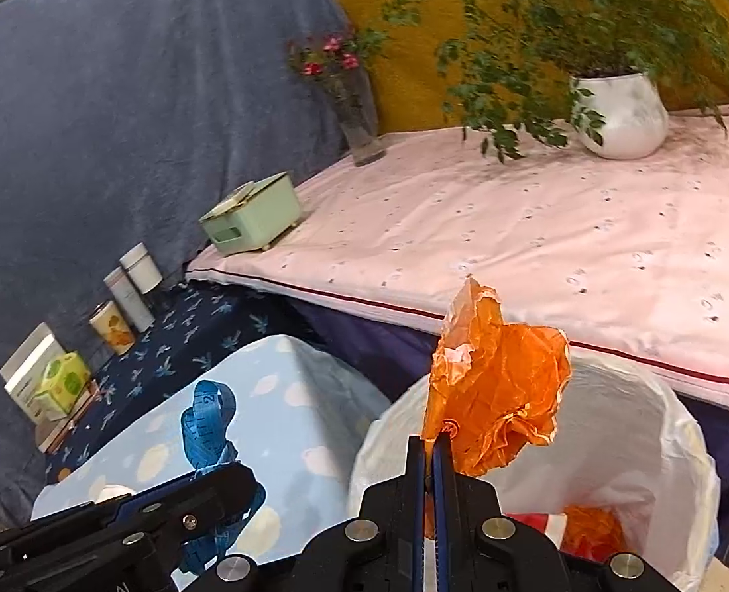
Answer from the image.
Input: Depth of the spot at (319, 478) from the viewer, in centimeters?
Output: Approx. 32.2 centimeters.
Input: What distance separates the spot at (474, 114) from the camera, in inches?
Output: Approx. 20.6 inches.
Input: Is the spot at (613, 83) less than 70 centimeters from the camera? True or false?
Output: True.
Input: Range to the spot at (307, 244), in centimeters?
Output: Approx. 70.5 centimeters.
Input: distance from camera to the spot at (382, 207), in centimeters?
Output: Approx. 71.9 centimeters.
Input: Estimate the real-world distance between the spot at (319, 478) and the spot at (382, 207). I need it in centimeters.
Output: Approx. 50.8 centimeters.
